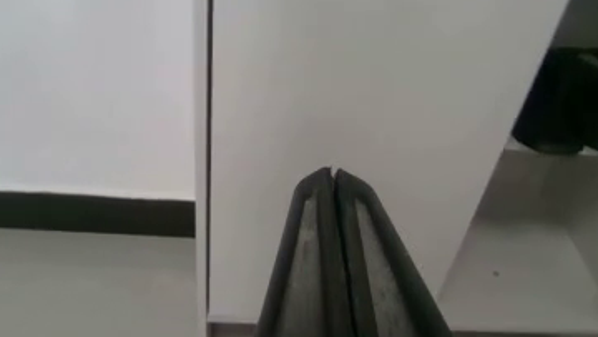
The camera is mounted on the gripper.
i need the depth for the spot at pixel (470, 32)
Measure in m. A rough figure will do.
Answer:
0.39 metres
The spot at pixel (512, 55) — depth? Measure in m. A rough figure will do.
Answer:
0.41 metres
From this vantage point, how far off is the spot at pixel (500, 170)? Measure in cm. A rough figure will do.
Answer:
84 centimetres
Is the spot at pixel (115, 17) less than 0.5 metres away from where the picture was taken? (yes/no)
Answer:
no
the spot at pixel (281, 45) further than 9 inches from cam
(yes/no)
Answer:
yes
